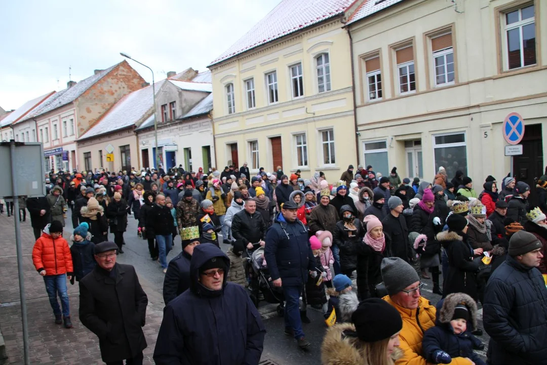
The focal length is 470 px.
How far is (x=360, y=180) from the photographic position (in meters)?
15.1

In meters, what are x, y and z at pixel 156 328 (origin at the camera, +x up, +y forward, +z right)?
(-2.16, 6.93, -1.73)

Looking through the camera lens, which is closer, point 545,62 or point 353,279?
point 353,279

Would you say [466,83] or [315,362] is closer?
[315,362]

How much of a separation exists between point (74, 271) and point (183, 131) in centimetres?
2567

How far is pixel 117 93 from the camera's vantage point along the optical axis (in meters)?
49.4

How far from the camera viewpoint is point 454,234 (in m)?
5.92

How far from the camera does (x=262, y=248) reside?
7.77 meters

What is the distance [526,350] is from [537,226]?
2364 millimetres

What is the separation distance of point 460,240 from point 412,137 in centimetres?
1311

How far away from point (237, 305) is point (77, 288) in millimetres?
7326

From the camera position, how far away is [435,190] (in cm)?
968

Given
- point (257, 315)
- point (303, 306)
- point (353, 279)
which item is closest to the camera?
point (257, 315)

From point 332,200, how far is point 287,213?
4.03 metres

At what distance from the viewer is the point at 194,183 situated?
21141mm

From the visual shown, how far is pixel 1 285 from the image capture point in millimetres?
9836

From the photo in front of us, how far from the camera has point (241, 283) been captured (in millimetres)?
7215

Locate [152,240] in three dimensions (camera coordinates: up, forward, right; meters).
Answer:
(-1.41, 11.54, -2.97)

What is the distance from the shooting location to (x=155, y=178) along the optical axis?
2045cm

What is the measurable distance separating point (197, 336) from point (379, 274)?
4.39 metres

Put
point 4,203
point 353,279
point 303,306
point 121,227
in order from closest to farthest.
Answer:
1. point 303,306
2. point 353,279
3. point 121,227
4. point 4,203

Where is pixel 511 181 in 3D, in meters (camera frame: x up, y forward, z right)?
(0.02, 10.85, 5.51)
